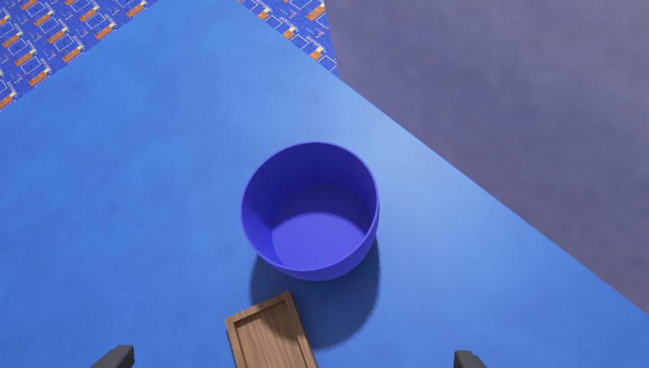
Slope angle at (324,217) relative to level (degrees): 0
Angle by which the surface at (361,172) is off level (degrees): 86
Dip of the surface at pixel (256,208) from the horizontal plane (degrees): 84
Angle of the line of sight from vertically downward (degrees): 28
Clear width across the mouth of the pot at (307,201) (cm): 12.8
